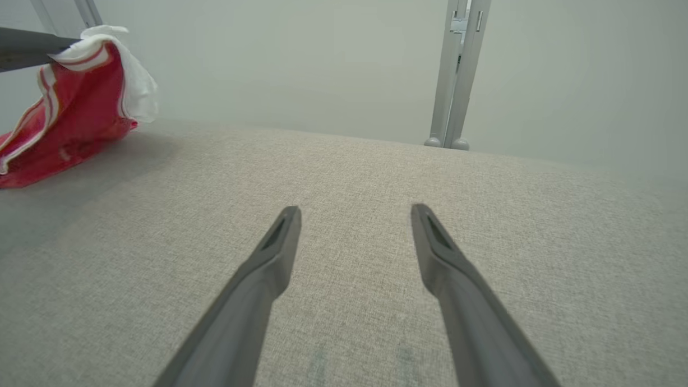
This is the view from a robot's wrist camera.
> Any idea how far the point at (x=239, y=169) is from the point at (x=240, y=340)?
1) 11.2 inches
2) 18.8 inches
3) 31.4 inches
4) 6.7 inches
1
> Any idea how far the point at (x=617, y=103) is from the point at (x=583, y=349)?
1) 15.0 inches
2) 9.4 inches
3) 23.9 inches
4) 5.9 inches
3
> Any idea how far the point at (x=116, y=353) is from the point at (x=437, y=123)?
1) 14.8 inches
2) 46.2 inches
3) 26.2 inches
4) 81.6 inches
3
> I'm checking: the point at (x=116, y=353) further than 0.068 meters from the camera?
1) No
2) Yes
2
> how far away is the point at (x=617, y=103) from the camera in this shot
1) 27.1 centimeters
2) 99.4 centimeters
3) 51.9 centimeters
3
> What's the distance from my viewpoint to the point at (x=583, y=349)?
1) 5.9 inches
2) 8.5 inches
1
